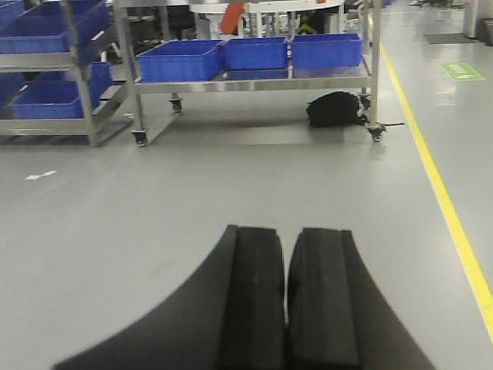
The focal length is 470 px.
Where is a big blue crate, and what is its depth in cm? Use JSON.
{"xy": [328, 49], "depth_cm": 287.5}
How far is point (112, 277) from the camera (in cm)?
163.9
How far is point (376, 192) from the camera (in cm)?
211.3
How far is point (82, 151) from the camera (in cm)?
277.4
